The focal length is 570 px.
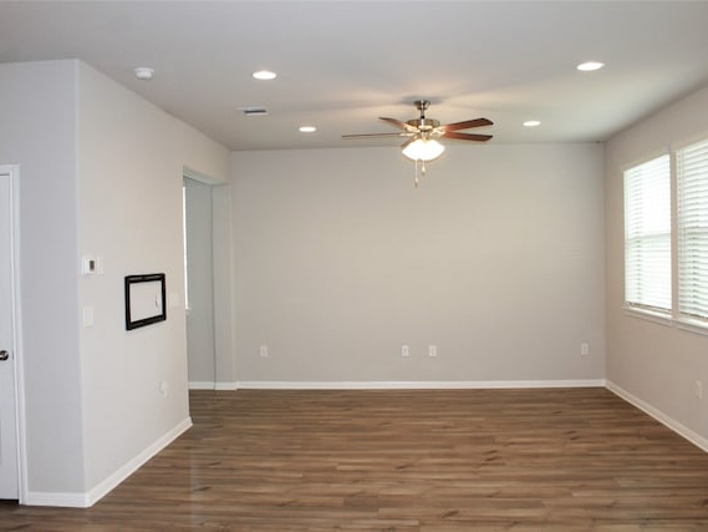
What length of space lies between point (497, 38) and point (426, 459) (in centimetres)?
290

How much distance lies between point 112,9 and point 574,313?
213 inches

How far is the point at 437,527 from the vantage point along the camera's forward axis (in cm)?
316

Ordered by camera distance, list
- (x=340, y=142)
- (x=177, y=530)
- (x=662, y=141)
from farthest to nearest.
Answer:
(x=340, y=142), (x=662, y=141), (x=177, y=530)

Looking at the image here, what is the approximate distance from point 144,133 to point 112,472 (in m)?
2.44

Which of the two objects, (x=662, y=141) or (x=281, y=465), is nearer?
(x=281, y=465)

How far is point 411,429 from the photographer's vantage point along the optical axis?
497 centimetres

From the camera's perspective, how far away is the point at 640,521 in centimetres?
320

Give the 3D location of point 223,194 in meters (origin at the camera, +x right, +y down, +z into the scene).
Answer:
(-1.49, -0.81, 6.53)

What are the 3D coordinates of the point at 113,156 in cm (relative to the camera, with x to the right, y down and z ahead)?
(-164, -75, 390)

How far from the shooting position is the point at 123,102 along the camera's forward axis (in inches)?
159

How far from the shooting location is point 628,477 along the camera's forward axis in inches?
150

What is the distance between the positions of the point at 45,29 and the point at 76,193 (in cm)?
94

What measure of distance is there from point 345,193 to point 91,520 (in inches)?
164

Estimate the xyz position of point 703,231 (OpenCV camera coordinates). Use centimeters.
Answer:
(264, -26, 433)

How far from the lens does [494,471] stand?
13.0ft

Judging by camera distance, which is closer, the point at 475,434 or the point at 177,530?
the point at 177,530

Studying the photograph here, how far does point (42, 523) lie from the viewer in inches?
129

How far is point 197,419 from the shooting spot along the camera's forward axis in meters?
5.40

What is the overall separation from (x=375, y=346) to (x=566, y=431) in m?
2.33

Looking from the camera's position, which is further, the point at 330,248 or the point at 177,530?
the point at 330,248

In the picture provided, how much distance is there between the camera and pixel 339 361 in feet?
21.4

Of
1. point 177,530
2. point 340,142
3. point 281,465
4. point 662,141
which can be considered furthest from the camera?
point 340,142
